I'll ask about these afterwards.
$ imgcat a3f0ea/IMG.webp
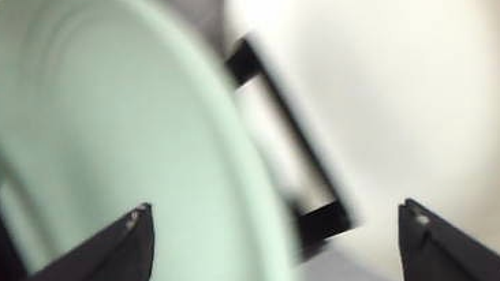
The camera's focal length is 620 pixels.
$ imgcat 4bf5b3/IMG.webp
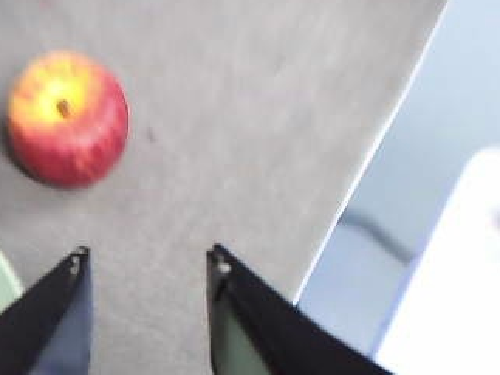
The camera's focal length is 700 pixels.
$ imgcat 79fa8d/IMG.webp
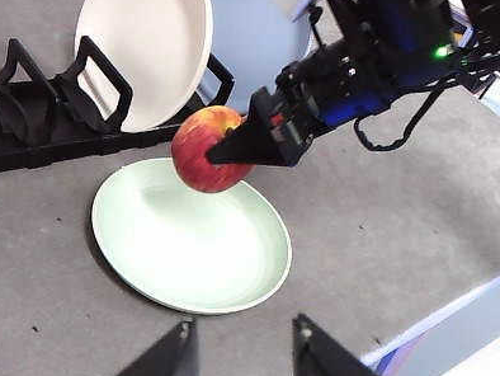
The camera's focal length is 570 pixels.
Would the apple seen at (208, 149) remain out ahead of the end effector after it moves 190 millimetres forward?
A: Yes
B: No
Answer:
A
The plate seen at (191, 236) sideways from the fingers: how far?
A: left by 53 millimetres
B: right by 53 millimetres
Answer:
A
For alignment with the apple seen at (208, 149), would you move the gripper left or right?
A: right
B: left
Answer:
B
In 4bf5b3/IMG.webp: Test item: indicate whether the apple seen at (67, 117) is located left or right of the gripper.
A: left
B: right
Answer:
A
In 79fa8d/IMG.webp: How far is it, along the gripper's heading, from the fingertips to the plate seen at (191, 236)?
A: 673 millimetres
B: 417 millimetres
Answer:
B
